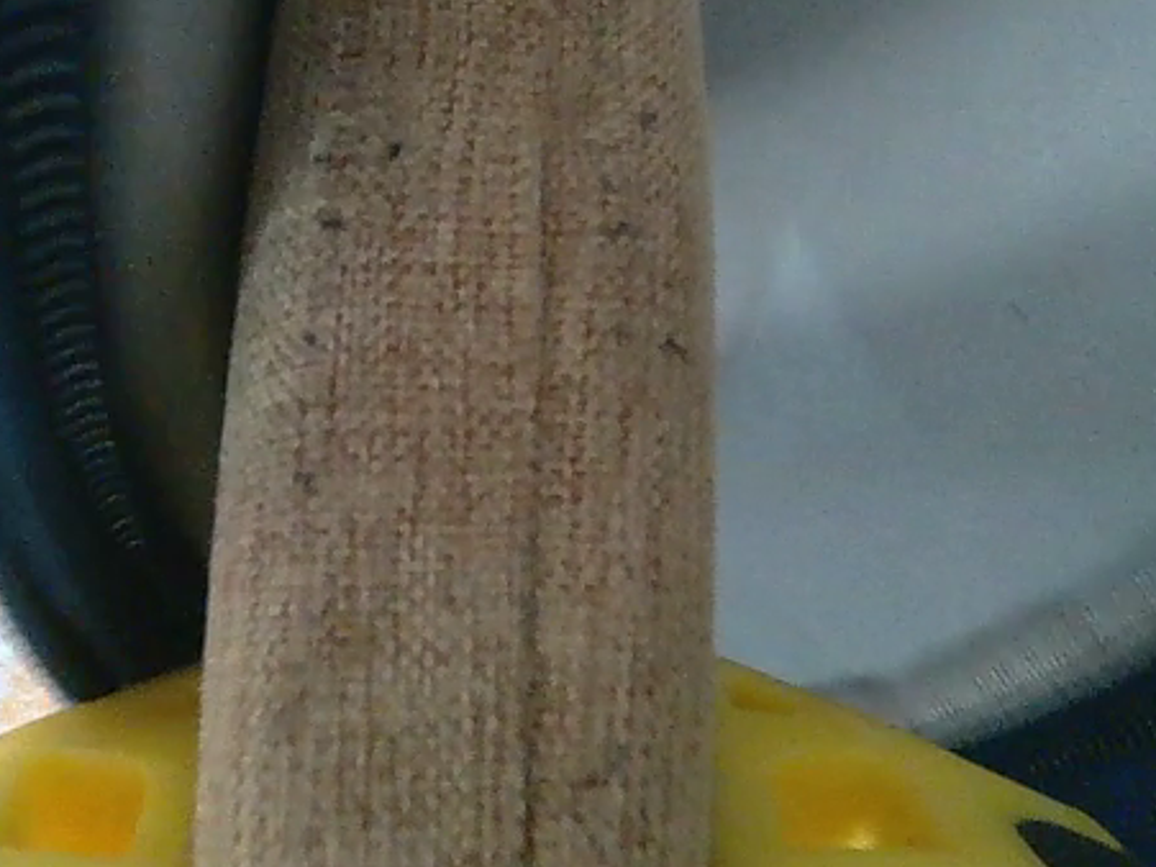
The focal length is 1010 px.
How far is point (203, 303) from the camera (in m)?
0.064
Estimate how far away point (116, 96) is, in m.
0.055
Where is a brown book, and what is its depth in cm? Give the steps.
Pixel: (454, 365)
Edges: (234, 338), (708, 338)
Size in pixels = 708 - 234 = 474 px
Real size: about 2.8 cm
Distance from the camera = focal length * real size / size in pixels = 1010 * 2.8 / 474 = 6.0 cm
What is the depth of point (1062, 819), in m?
0.064
